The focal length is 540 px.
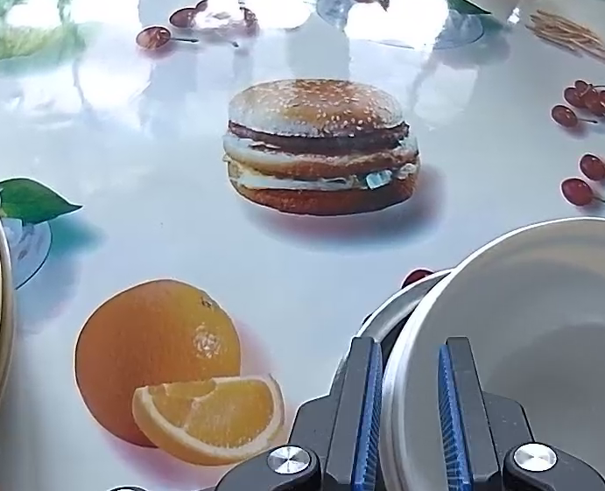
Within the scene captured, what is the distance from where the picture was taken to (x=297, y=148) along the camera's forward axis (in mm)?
248

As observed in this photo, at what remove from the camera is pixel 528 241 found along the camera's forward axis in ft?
0.434

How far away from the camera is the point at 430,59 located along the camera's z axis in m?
0.293

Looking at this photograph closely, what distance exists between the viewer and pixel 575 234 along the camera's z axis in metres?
0.133

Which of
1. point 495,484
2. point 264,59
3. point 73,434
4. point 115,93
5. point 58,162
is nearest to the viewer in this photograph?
point 495,484

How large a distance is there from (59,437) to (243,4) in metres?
0.245

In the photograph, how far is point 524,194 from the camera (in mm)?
255

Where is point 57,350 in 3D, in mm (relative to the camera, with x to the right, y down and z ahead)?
(-95, 40, 189)

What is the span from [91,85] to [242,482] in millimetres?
230

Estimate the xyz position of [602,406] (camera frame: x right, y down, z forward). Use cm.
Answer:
(8.8, 5.0, 13.8)

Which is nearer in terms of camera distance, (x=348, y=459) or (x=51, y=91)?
(x=348, y=459)

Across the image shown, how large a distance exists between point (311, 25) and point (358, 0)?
0.044 m

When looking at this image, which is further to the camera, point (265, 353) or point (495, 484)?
point (265, 353)

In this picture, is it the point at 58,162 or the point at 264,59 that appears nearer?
the point at 58,162

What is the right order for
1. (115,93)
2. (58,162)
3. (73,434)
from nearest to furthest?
(73,434)
(58,162)
(115,93)

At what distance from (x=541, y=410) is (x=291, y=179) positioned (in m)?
0.145

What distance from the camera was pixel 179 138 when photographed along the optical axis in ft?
0.792

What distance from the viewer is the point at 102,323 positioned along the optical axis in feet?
0.646

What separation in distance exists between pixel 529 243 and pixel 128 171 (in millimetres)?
171

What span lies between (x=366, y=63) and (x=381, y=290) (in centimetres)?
13.4

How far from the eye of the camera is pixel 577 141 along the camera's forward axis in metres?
0.280

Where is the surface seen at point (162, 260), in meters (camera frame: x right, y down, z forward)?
(-0.057, 0.006, 0.213)

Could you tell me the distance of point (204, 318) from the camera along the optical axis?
0.670ft
